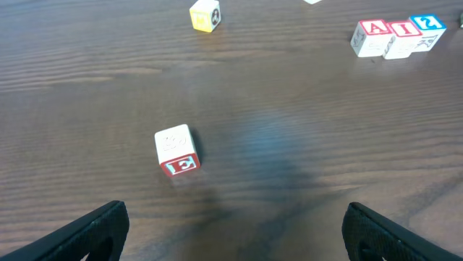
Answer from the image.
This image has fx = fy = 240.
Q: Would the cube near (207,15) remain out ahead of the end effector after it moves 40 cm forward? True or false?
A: False
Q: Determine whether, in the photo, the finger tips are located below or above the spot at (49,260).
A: Above
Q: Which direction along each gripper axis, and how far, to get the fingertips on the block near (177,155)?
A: 4.4 cm to the left / 2.8 cm down / 8.9 cm forward
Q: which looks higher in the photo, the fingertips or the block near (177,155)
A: The block near (177,155)
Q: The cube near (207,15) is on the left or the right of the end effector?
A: left
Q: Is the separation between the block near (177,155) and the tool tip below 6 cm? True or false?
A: False
